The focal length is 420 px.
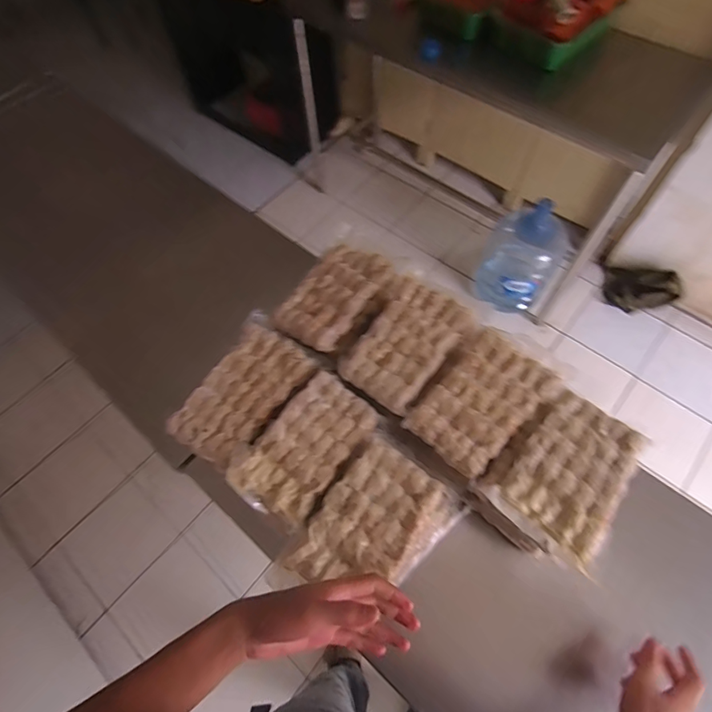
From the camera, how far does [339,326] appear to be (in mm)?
681

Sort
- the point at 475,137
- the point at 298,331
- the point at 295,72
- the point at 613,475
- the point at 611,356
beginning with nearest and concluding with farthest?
the point at 613,475
the point at 298,331
the point at 611,356
the point at 295,72
the point at 475,137

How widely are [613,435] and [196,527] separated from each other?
4.348ft

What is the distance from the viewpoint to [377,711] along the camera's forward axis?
1.23 m

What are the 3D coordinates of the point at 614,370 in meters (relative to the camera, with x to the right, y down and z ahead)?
(0.988, 0.056, 1.617)

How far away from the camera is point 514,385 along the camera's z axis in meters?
0.62

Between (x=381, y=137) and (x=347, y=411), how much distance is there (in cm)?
206.6

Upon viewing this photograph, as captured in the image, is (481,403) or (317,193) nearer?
(481,403)

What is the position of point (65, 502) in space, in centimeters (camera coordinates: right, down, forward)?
(-102.7, 51.9, 149.6)

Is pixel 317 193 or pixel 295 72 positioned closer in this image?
pixel 295 72

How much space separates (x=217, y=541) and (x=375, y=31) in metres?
1.92

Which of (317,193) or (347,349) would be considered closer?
(347,349)

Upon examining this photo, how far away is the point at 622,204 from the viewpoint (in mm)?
1161

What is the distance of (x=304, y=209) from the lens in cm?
219.0

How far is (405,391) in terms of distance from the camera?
0.61 metres

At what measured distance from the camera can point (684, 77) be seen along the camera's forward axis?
1.19 m

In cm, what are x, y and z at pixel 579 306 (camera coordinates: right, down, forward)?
(93.0, -20.5, 176.2)

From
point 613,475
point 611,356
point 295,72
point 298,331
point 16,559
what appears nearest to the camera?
point 613,475

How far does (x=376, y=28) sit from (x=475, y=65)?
0.51 meters

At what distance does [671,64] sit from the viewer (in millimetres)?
1164

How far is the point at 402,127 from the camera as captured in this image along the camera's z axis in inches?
85.01

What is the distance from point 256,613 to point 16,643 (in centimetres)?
134.4

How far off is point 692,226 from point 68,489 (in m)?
2.42
